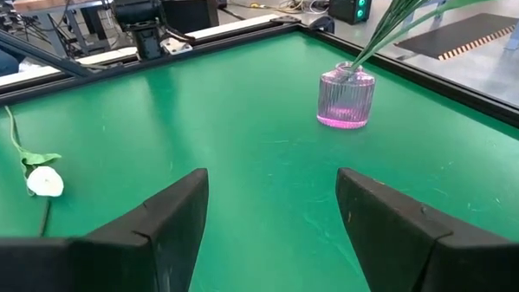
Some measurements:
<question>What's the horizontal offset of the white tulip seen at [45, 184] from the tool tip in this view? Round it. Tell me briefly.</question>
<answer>9 inches to the left, approximately.</answer>
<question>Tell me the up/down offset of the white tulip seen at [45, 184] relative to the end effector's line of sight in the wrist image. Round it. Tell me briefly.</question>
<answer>You need 4 inches down.</answer>
